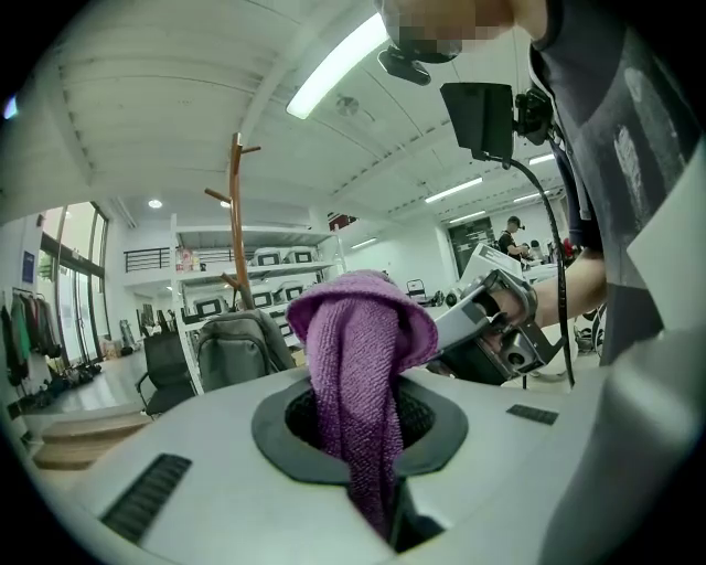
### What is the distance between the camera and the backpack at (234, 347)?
1.1ft

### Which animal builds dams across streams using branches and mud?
The beaver

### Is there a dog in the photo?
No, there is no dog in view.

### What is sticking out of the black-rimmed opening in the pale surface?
A purple cloth

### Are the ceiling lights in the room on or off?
They are on.

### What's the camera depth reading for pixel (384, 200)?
12.3ft

